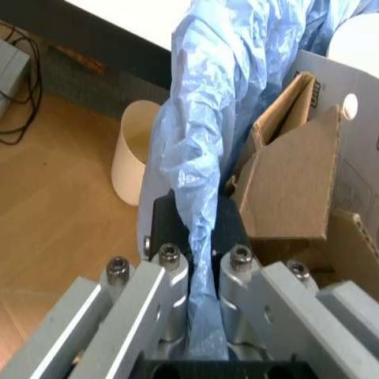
The photo places point (11, 93) at a depth of 877 millimetres.
Point (59, 272) appears at a camera distance of 785 millimetres.
The estimated depth of point (85, 149) from the camera is 985 millimetres.
Measured from the camera, the closer of point (132, 151) and point (50, 237) is point (50, 237).
In camera coordinates, point (43, 208) has a depth of 831 millimetres.
